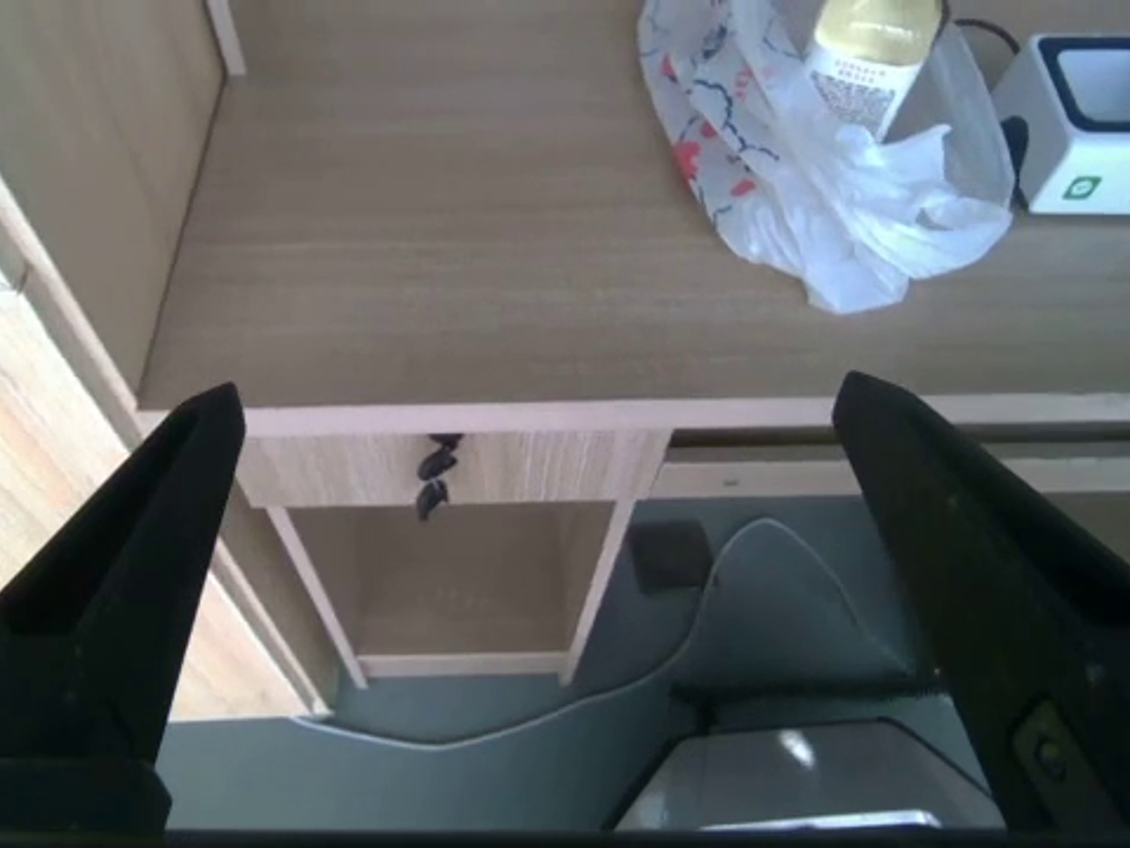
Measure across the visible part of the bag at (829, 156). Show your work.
True size ≈ 20.1 cm
Endpoints: (674, 156), (1008, 156)
Size in pixels = 1008 - 674 = 334 px
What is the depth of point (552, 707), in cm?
103.0
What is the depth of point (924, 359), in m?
0.450
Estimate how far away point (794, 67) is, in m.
0.428
